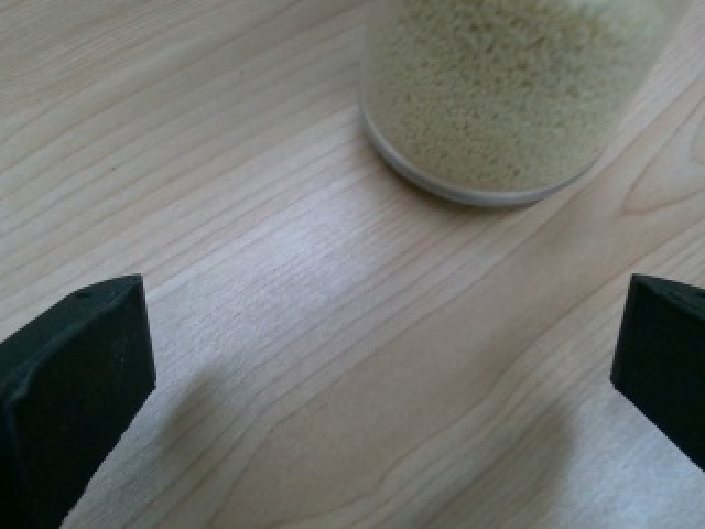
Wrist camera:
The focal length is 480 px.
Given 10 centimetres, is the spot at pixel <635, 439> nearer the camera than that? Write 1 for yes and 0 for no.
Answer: 1
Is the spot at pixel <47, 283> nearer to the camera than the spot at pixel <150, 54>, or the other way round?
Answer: the spot at pixel <47, 283>
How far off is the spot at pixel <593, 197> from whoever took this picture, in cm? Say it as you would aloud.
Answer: eight centimetres
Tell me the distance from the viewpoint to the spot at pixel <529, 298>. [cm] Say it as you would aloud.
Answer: seven centimetres
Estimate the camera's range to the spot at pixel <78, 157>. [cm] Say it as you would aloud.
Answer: seven centimetres
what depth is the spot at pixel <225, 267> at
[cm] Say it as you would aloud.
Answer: seven centimetres
